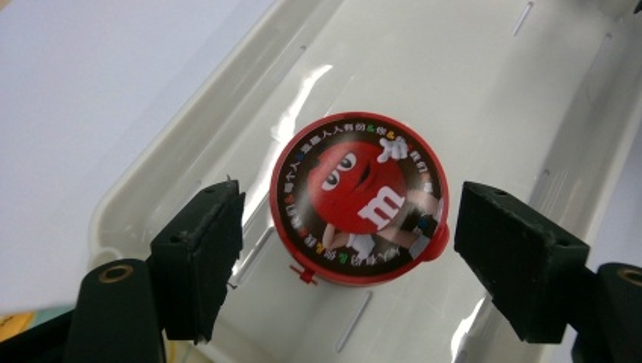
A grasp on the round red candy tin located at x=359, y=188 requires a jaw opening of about 62 mm.
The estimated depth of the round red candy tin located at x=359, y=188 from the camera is 114 mm.
